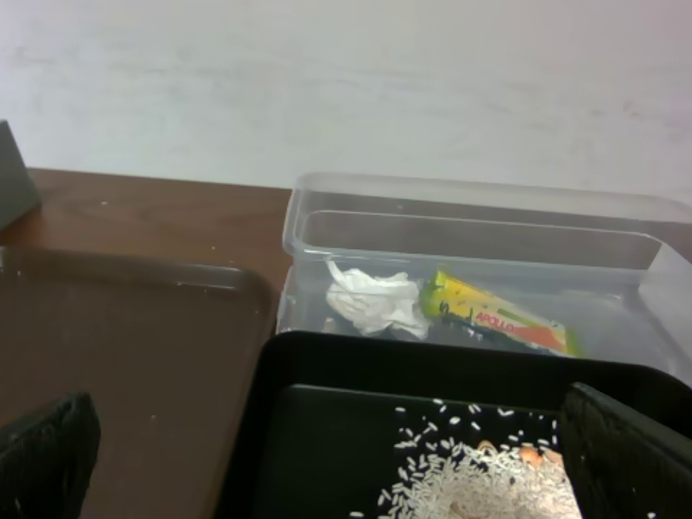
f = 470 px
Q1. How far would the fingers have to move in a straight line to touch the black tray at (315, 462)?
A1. Approximately 0.196 meters.

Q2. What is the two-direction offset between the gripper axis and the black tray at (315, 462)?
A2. Left 0.003 meters; down 0.150 meters.

